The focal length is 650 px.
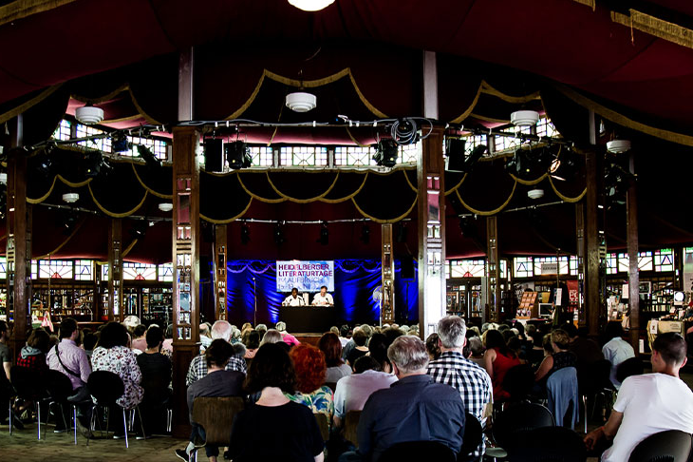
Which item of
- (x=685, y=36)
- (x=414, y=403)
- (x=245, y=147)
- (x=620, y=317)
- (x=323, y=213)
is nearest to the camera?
(x=414, y=403)

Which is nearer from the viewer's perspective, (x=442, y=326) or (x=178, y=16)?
(x=442, y=326)

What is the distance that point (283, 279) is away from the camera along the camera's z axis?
59.2 ft

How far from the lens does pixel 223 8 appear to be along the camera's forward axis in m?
6.73

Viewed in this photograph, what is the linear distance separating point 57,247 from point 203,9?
12.4m

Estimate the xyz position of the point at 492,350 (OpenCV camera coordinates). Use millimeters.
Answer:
(1367, 1131, 6117)

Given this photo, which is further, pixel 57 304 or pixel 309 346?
pixel 57 304

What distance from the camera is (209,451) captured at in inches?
179

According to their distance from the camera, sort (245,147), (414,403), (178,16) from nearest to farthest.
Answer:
(414,403), (178,16), (245,147)

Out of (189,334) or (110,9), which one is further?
(189,334)

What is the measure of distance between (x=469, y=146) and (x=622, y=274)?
5.46 metres

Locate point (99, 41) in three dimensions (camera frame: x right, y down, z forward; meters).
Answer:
(-2.31, -1.75, 6.02)

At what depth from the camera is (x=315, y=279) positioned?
1810cm

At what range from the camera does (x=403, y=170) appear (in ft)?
48.5

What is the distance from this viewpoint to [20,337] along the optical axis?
9.28m

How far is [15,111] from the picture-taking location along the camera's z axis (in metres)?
7.42

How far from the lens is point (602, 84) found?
6.53 m

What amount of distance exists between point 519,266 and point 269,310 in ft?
25.4

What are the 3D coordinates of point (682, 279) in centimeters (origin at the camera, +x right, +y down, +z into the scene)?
(837, 126, 1669)

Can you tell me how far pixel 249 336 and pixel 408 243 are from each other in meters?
11.1

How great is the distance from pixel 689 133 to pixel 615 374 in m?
2.57

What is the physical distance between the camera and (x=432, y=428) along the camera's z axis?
3.37 meters

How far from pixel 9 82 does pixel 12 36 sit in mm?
721
